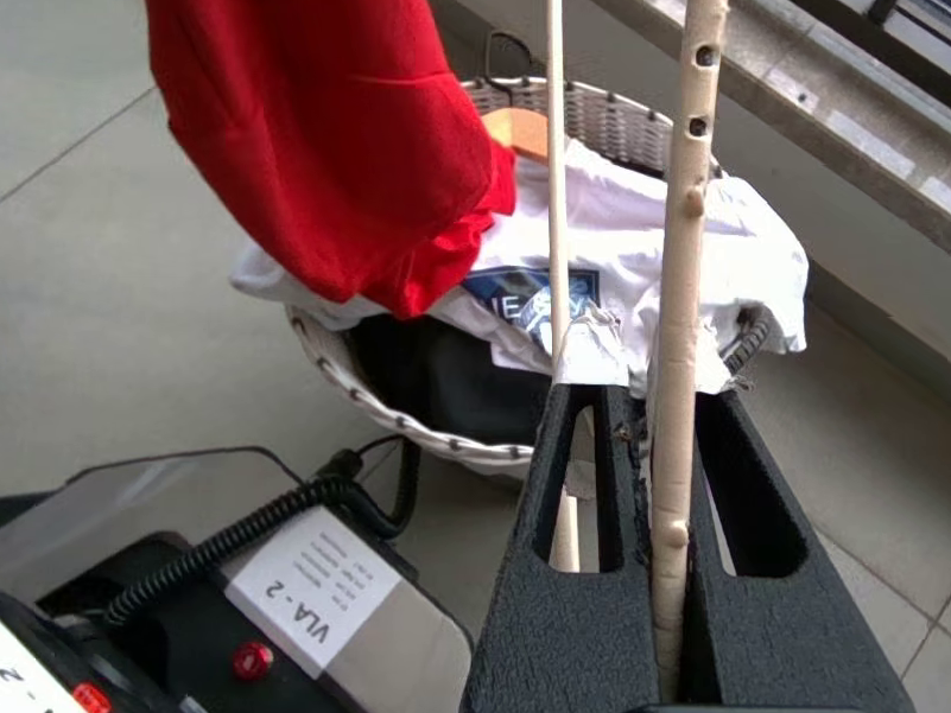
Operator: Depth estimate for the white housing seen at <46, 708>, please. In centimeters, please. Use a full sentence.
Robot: The depth of the white housing seen at <46, 708> is 35.8 cm.
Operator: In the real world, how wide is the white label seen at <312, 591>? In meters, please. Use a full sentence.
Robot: From the image, the width of the white label seen at <312, 591> is estimated at 0.099 m.
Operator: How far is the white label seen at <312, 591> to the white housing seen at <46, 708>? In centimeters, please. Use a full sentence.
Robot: The white label seen at <312, 591> and the white housing seen at <46, 708> sit about 24.8 cm from each other.
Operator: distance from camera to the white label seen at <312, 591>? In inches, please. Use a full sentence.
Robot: In this image, the depth of the white label seen at <312, 591> is roughly 23.7 in.
